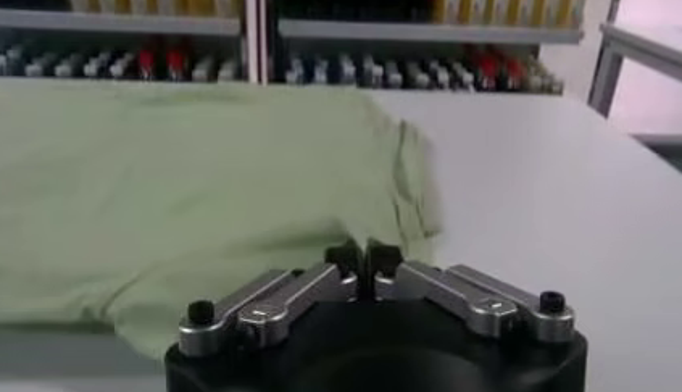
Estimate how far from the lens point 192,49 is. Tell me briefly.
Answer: About 161.6 centimetres from the camera.
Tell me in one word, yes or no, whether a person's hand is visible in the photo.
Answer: No
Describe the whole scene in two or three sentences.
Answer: A black gripper with metallic linkages is at the bottom of the view, with its fingertips close together at the edge of a light green cloth. The cloth is spread over a smooth white table. Behind the table are shelves holding rows of small items, some of them red and some yellow.
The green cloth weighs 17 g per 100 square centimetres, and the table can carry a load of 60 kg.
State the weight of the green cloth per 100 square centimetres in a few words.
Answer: 17 g
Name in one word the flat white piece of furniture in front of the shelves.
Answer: Table
